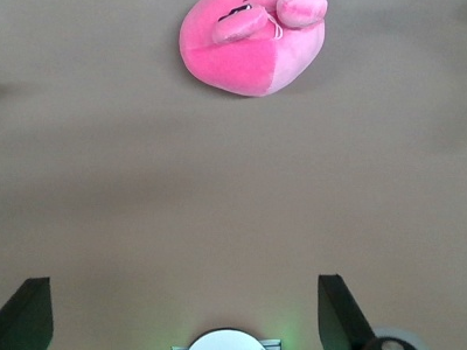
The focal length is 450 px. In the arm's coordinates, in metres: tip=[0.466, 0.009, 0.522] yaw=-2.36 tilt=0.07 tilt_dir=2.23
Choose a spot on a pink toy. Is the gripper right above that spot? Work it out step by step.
Pink toy: pixel (252, 34)
Spot straight below the gripper: (207, 94)
Offset right in the picture ~ 0.055 m
Offset up in the picture ~ 0.088 m
Picture right, in the arm's axes = (cos(yaw), sin(yaw)) = (cos(-2.36), sin(-2.36)) = (-0.710, -0.704)
Picture up, in the arm's axes = (-sin(yaw), cos(yaw)) = (0.704, -0.710)
Move = offset right * picture right + offset up * picture up = 0.055 * (-0.710, -0.704) + 0.088 * (0.704, -0.710) = (0.023, -0.101) m
New position = tip + move = (0.466, 0.009) + (0.023, -0.101) = (0.489, -0.092) m
Distance to move = sqrt(0.023**2 + (-0.101)**2) = 0.104 m
Lined up (within 0.02 m)? 0.104 >= 0.02, so no
